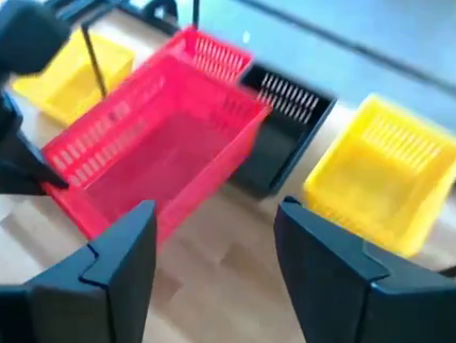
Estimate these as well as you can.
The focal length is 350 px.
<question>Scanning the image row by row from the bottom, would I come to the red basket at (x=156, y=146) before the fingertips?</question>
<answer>no</answer>
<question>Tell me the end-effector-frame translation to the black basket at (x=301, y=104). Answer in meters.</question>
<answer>0.14 m to the right, 0.04 m down, 0.35 m forward</answer>
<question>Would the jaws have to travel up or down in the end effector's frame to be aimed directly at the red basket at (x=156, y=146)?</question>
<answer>down</answer>
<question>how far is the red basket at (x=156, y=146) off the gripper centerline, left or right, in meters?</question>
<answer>0.04 m to the left</answer>
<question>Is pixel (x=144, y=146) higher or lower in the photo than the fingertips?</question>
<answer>higher</answer>
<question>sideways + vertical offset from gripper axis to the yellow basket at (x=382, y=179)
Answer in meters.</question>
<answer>0.23 m to the right, 0.12 m down</answer>
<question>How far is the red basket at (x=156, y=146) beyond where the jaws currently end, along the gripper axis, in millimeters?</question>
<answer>265 mm</answer>
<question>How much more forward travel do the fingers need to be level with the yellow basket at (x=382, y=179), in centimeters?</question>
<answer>28 cm</answer>
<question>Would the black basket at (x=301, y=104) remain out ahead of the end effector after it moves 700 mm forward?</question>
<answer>no</answer>
